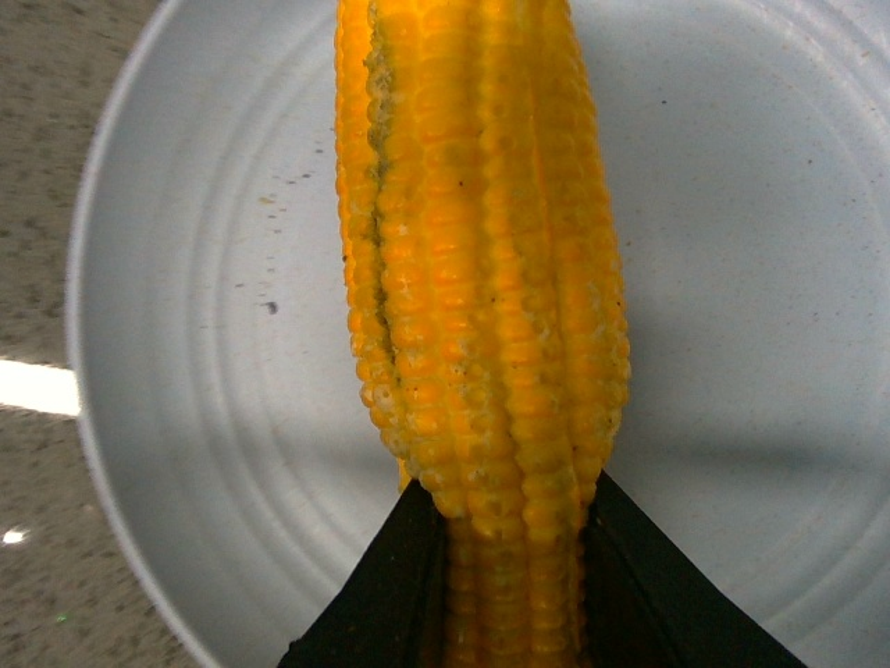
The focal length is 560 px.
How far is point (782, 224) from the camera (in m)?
0.131
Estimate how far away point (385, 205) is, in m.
0.079
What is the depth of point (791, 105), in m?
0.129
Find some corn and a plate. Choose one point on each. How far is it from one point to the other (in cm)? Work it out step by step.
Corn: pixel (483, 270), depth ≈ 7.5 cm
Plate: pixel (245, 476), depth ≈ 13.8 cm
Gap in the image plane ≈ 7.0 cm
Depth gap = 13.8 − 7.5 = 6.3 cm
Straight-line distance = √(gap in the image plane² + depth gap²) = √(7.0² + 6.3²) = 9.4 cm
